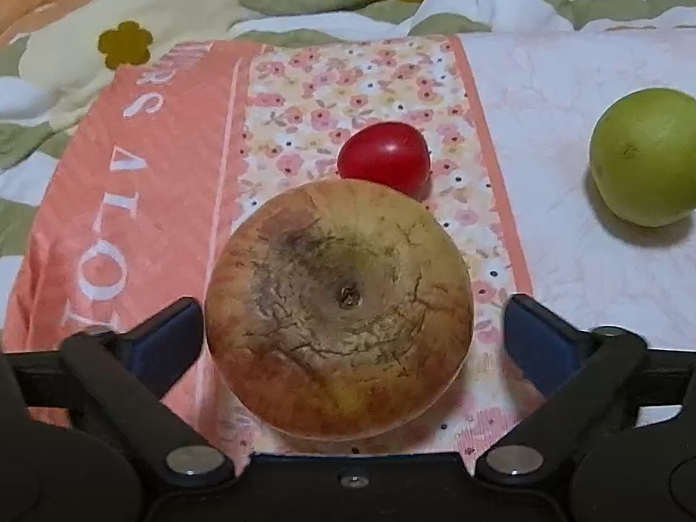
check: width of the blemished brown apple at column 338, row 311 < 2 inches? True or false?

false

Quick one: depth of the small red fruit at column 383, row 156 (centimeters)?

That's 20.2 centimeters.

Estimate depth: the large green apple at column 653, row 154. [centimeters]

About 16.8 centimeters from the camera.

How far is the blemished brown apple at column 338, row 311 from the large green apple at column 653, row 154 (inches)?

About 4.8 inches apart.

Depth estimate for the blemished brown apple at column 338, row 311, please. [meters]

0.121 meters.

